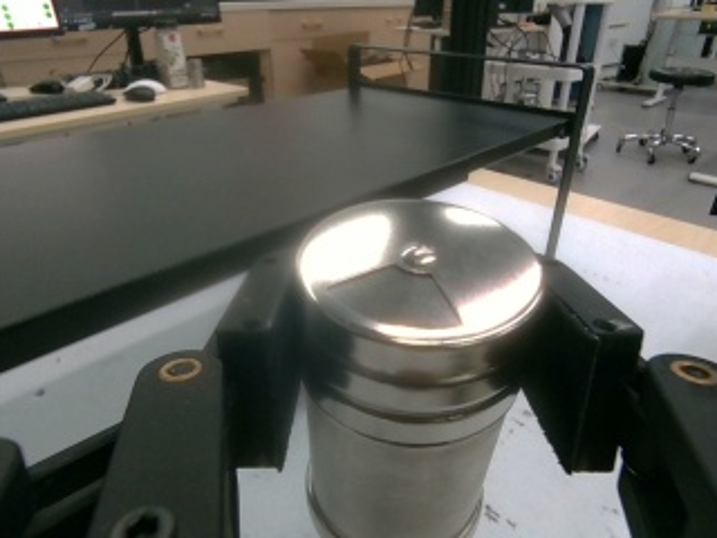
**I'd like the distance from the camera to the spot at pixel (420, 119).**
12.9 inches

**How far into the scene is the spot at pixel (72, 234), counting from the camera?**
6.8 inches

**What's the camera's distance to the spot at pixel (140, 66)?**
58.3 inches

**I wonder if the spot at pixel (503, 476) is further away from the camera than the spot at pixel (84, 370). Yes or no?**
no

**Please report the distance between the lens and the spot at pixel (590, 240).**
19.4 inches

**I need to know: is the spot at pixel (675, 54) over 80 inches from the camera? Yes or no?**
yes

